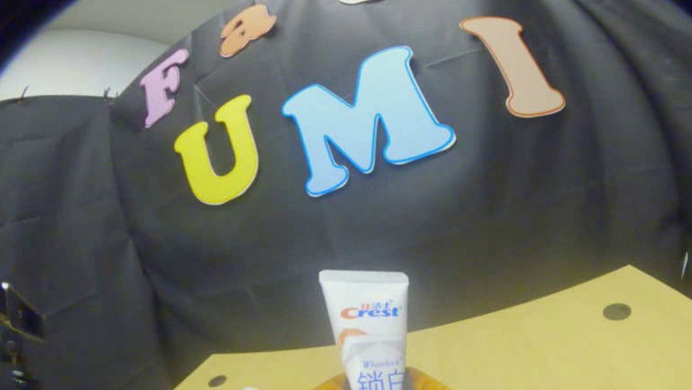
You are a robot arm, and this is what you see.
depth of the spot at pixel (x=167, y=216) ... 80.4 centimetres
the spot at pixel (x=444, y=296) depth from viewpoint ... 53.9 centimetres
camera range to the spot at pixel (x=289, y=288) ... 67.1 centimetres
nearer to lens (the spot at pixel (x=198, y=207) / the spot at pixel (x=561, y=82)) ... The spot at pixel (x=561, y=82)
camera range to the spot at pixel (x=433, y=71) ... 55.1 centimetres
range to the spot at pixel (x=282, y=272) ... 67.6 centimetres
